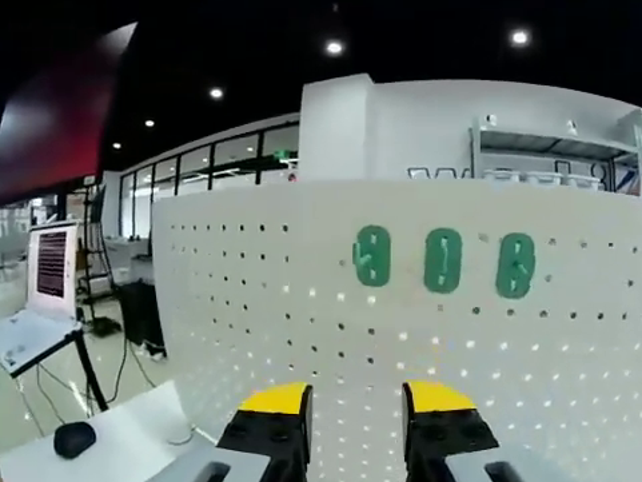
**Estimate depth: point (402,474). Tell me briefly.**
201 mm.

**Straight-line distance, point (402,474) to point (486,126)? Tell me briefly.**
2071 mm

**Guess how far point (264,242) is from the lens. Tell me briefly.**
About 249 mm.

**is point (353,170) closer than 4000 mm to the camera**
yep

**What's the distance from my viewpoint to point (148,418)? Tell me briefly.**
It's roughly 368 mm from the lens.

